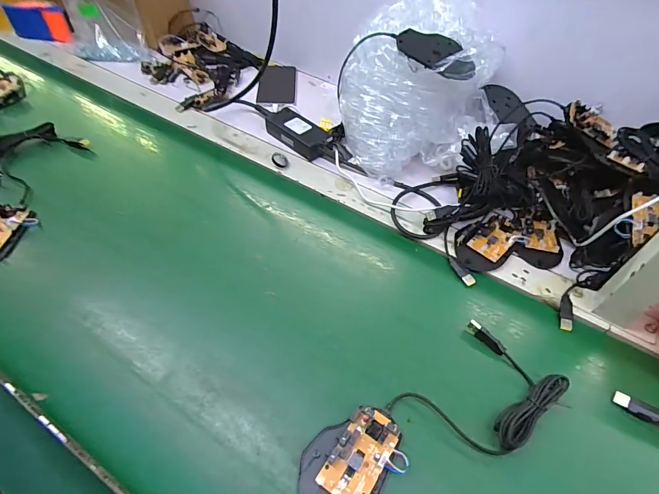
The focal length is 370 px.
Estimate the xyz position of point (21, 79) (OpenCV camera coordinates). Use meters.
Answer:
(-0.540, -0.296, 0.701)

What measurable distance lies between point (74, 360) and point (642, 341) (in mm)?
629

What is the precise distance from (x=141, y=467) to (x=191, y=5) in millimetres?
889

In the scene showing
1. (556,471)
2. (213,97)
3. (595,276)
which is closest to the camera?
(556,471)

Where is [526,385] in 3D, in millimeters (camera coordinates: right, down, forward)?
(208, 145, 374)

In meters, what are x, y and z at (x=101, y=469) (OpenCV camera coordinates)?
(-0.201, 0.197, 0.339)

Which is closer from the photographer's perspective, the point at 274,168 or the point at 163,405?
the point at 163,405

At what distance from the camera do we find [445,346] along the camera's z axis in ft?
1.350

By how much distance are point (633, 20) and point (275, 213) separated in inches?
21.42

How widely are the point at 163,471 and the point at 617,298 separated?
19.46 inches

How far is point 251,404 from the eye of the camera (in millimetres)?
363

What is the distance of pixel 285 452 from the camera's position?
33.7 centimetres

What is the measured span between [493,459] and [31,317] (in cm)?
53.4

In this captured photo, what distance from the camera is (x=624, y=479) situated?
0.317 meters

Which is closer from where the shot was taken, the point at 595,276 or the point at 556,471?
the point at 556,471

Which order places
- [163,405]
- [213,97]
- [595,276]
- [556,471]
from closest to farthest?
[556,471] → [163,405] → [595,276] → [213,97]

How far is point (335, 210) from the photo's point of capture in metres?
0.543

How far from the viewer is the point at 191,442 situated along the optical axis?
34.8 cm

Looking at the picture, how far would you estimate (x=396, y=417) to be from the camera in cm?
35.3

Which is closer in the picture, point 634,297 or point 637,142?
point 634,297

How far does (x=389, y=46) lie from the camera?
0.481 m

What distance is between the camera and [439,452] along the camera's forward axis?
33.4 cm

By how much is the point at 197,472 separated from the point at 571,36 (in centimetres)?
70.7
